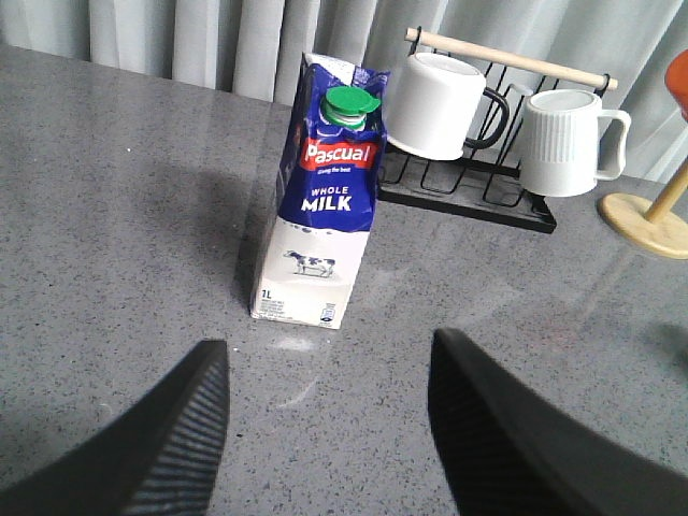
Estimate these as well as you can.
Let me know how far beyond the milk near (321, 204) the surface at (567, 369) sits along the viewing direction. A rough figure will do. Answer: About 120 millimeters further away.
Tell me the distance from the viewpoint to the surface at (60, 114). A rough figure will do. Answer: Close to 587 millimeters.
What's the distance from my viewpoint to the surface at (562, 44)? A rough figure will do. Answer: It's about 749 millimeters away.
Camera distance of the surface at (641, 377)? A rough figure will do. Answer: Maybe 489 millimeters.
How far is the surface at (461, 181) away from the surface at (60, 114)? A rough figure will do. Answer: It comes to 487 millimeters.
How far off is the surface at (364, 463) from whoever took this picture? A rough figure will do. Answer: Somewhere near 354 millimeters.
